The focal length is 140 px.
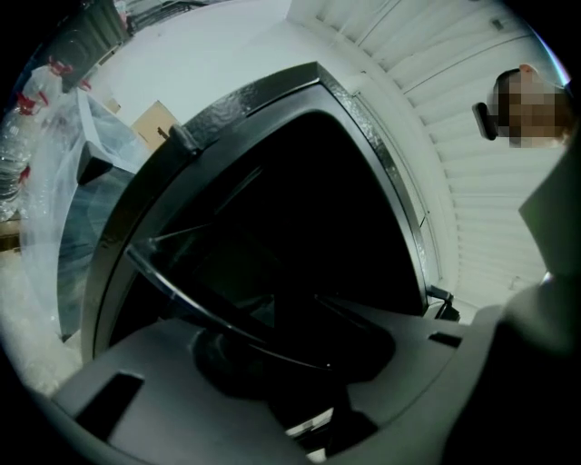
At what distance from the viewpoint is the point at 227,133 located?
5.6cm

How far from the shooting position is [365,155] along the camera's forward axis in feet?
0.271

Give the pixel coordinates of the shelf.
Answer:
[181,295]

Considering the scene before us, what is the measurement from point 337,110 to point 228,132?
0.071m

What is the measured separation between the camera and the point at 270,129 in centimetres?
6.2

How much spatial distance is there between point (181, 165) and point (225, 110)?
3.6 centimetres

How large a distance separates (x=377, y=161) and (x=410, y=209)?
0.200ft

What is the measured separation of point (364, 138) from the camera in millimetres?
80

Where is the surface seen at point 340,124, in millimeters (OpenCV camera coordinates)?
(33, -70, 75)

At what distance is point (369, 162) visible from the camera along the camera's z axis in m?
0.084

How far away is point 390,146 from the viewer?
3.801 feet

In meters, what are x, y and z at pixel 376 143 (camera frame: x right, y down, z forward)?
(0.065, -0.065, 0.084)

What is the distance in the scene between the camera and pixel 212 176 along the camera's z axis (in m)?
0.058

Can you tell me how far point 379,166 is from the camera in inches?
3.42
